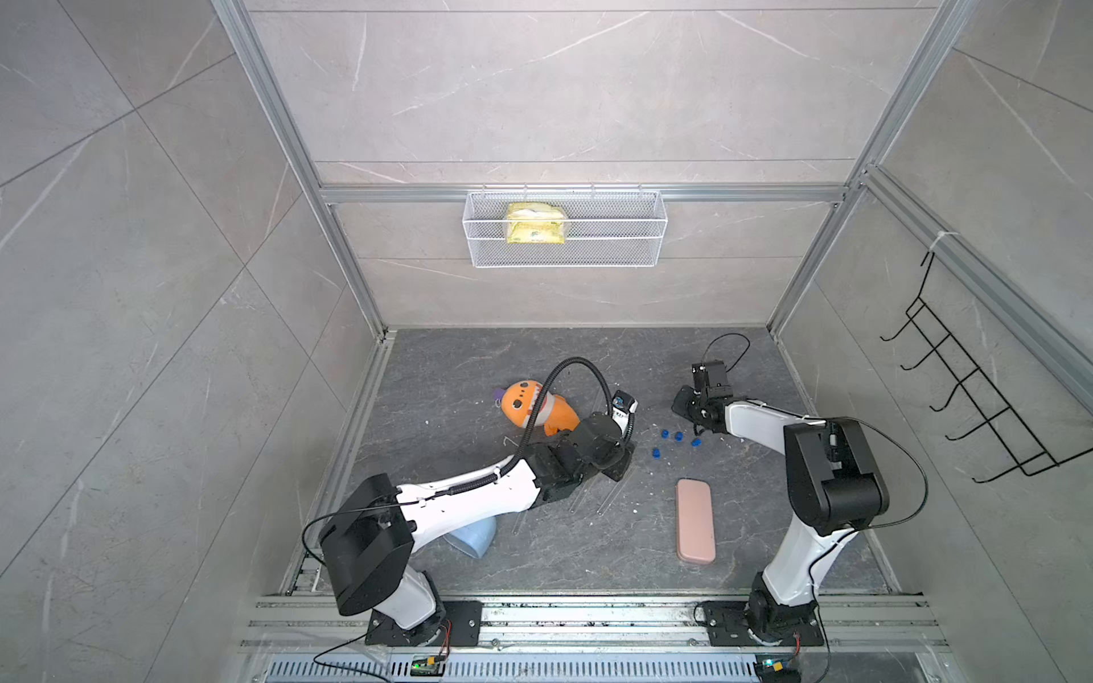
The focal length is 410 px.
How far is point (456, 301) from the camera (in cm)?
119.8
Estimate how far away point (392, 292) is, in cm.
117.2
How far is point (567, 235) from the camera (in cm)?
89.7
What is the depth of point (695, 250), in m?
1.062
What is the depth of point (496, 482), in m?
0.525
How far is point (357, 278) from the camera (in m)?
1.099
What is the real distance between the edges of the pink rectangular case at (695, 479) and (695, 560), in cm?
16.5
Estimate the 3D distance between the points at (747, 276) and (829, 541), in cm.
77.5
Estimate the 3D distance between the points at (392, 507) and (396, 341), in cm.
82.7
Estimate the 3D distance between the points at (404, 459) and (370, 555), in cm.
56.7
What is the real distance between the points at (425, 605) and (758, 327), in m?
1.128
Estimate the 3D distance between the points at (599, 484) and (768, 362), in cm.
61.1
